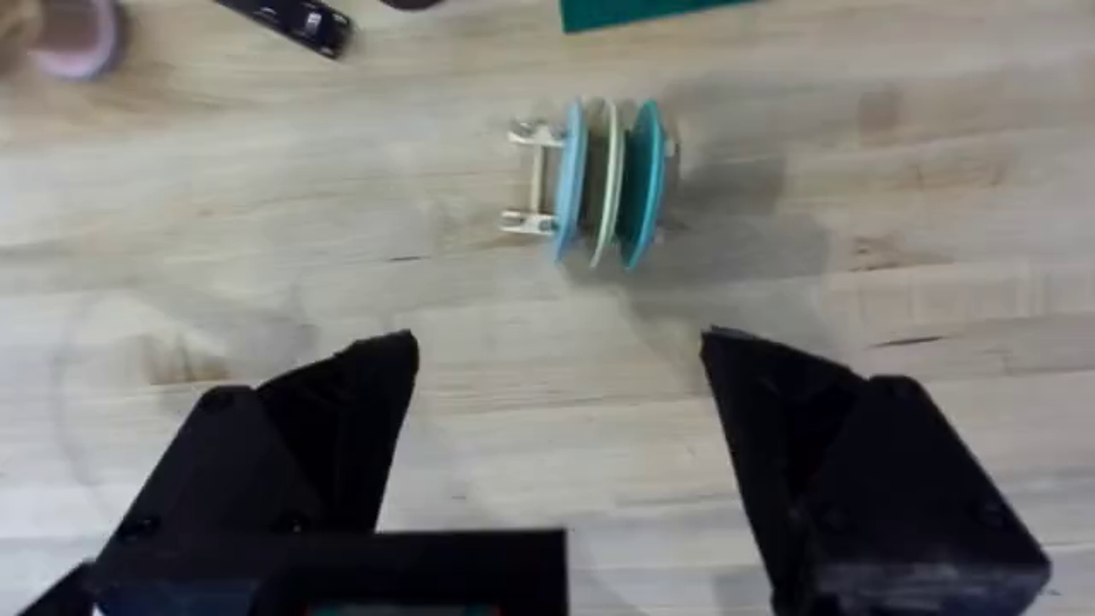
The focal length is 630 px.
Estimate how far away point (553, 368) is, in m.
0.52
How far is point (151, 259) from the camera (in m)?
0.55
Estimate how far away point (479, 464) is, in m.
0.54
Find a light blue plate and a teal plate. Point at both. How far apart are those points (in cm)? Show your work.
Light blue plate: at (575, 144), depth: about 38.5 cm
Teal plate: at (644, 165), depth: about 39.3 cm
Difference in the image plane: about 4.5 cm
Depth difference = 39.3 - 38.5 = 0.8 cm
Straight-line distance = sqrt(difference in the image plane^2 + depth difference^2) = sqrt(4.5^2 + 0.8^2) = 4.6 cm
